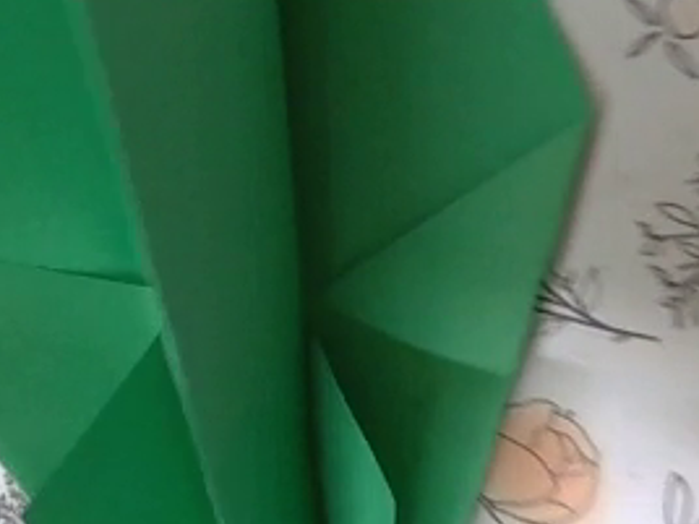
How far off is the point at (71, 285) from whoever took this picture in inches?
6 in
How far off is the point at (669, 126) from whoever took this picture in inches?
5 in
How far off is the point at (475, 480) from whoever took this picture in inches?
5 in
